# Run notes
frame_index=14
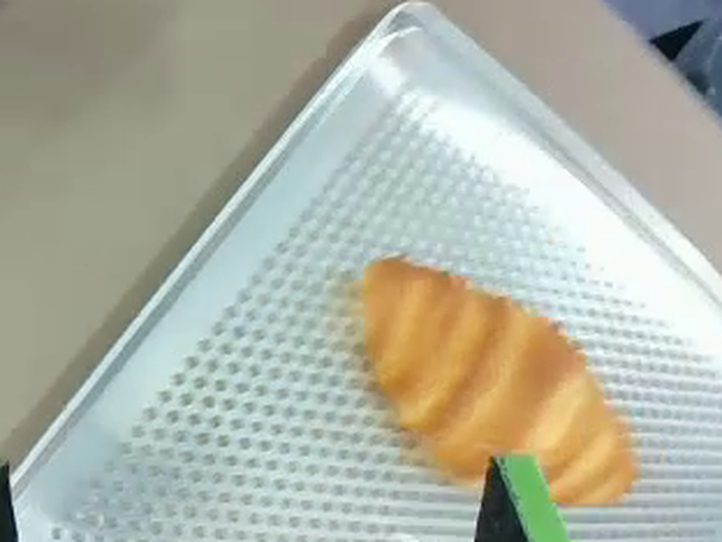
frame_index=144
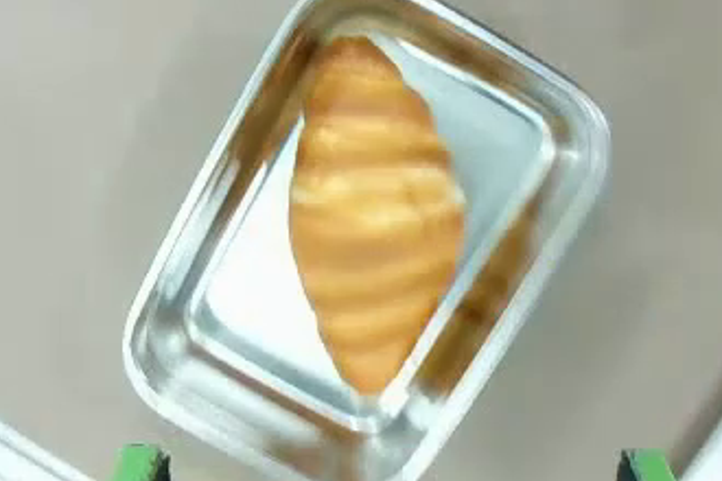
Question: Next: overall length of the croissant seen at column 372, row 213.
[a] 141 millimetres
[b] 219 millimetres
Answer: a

